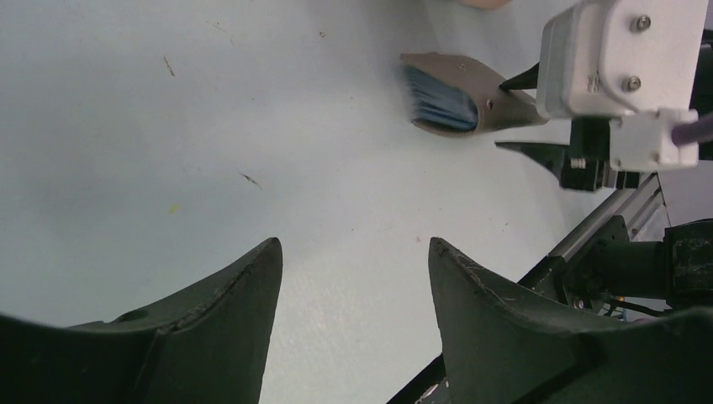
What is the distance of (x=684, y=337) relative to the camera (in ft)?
0.120

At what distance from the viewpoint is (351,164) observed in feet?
0.813

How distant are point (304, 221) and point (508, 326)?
0.540 feet

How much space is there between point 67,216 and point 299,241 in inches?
4.42

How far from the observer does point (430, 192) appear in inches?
11.41

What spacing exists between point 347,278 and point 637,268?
1.106 ft

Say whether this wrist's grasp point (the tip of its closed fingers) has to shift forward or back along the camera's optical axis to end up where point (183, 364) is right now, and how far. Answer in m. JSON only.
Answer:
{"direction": "back", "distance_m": 0.084}

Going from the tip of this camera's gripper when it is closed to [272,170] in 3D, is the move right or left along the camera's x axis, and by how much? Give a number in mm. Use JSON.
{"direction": "left", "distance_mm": 49}

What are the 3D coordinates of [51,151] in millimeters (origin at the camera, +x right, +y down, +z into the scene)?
(-134, -23, 156)

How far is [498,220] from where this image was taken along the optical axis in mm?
337

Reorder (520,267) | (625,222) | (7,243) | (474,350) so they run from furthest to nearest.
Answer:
(625,222)
(520,267)
(7,243)
(474,350)

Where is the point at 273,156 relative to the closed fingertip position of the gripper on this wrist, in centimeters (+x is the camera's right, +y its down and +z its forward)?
(-4.9, -4.5, 6.6)

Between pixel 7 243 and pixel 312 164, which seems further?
pixel 312 164

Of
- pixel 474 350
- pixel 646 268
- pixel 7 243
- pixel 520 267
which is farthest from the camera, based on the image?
pixel 646 268

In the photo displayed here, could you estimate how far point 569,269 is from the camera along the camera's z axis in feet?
1.275

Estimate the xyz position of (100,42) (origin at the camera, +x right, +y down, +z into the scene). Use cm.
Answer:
(-12.3, -7.7, 17.1)

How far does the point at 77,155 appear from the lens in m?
0.161

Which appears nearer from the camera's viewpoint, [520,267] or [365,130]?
[365,130]

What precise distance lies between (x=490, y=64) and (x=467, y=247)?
191 millimetres

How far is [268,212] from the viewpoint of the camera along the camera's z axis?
0.687ft

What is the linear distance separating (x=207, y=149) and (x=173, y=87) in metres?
0.036

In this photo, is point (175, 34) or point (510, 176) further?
point (510, 176)

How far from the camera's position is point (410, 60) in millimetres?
282

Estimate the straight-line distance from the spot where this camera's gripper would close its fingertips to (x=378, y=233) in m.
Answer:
0.106

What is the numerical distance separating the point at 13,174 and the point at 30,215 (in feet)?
0.059

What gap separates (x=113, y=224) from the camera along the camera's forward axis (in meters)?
0.166

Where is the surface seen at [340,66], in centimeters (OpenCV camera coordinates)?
(-1.3, -9.6, 25.2)
